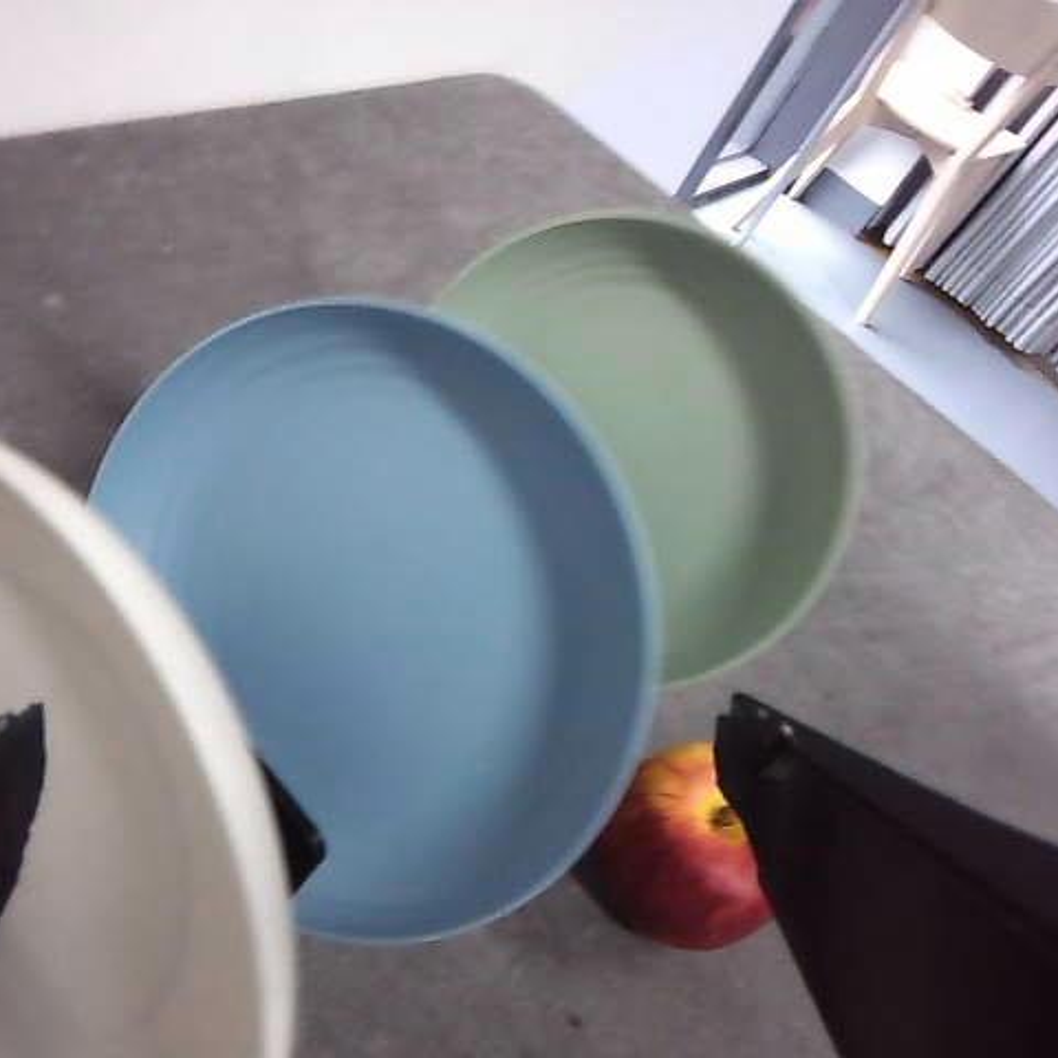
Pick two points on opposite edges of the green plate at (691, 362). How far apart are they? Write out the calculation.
Physical size ≈ 18.2 cm
Edge pixels: (569, 219), (804, 607)
Size in pixels = sqrt((804 - 569)^2 + (607 - 219)^2) = 454 px
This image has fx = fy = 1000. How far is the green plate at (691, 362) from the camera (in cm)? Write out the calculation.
Depth = focal length * physical size / size in pixels = 1000 * 18.2 / 454 = 40.1 cm
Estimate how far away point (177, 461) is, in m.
0.35
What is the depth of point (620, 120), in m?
1.18
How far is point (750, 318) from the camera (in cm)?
39.4
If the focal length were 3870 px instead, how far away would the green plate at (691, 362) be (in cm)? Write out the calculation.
Depth = focal length * physical size / size in pixels = 3870 * 18.2 / 454 = 155.1 cm
